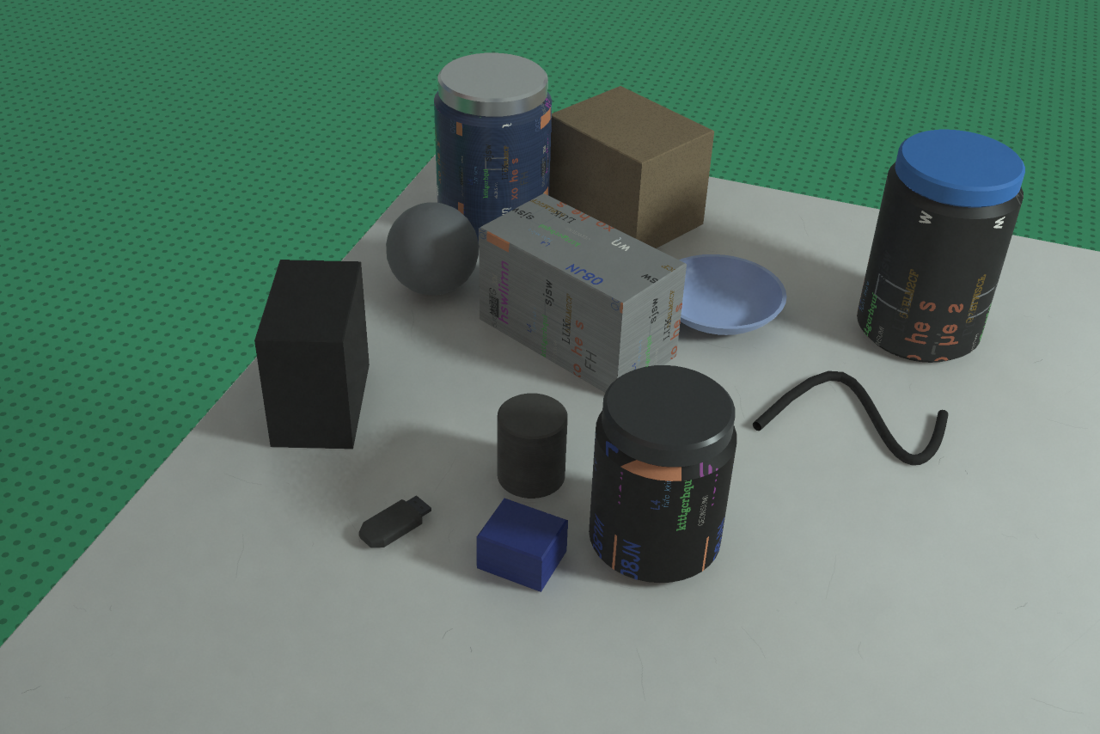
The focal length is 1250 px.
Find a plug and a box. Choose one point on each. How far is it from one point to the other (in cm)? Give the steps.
Plug: at (394, 522), depth ≈ 71.9 cm
Box: at (314, 354), depth ≈ 73.3 cm
Gap in the image plane ≈ 10.8 cm
Depth gap = 73.3 - 71.9 = 1.4 cm
Total distance = √(gap in the image plane² + depth gap²) = √(10.8² + 1.4²) = 10.9 cm
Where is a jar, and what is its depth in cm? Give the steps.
Pixel: (940, 244)
Edge pixels: (903, 358), (971, 132)
Apparent size = √((971 - 903)² + (358 - 132)²) = 236 px
Real size ≈ 15.6 cm
Depth = focal length × real size / apparent size = 1250 × 15.6 / 236 = 82.6 cm
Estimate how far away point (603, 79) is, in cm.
316.9
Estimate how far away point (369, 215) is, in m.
2.628
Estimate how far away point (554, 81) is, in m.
3.154
